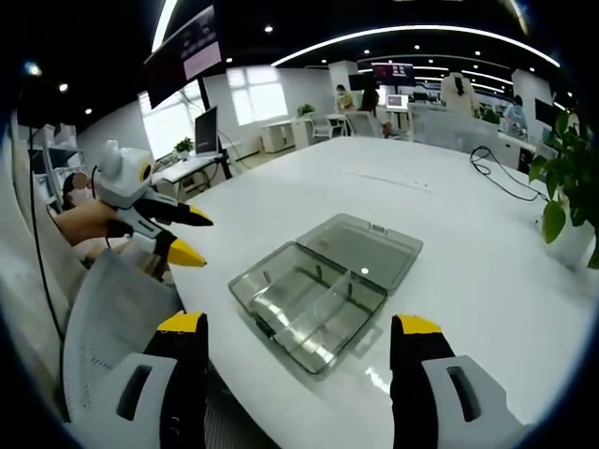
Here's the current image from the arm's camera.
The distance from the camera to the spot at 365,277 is 0.230 m.
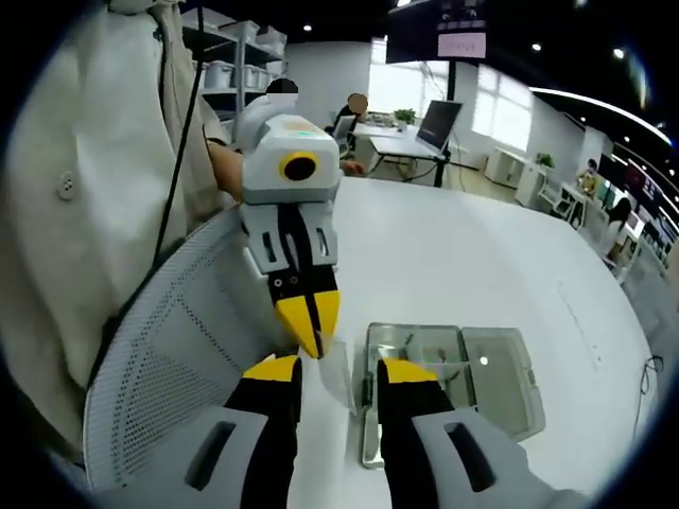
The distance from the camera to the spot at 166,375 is 0.129 m.
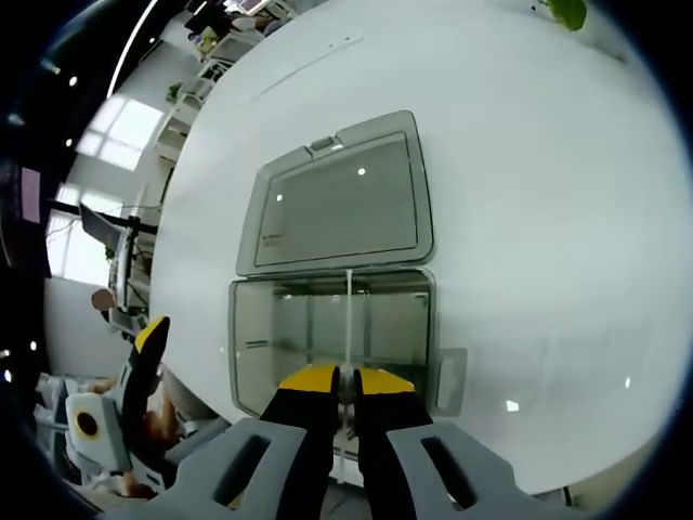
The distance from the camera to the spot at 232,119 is 0.385 m.
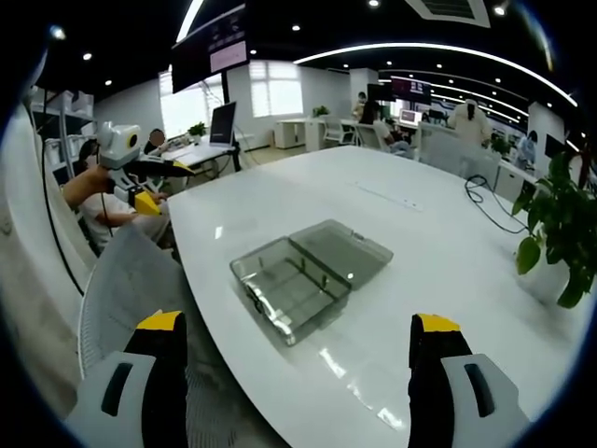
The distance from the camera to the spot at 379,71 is 4.195 m.
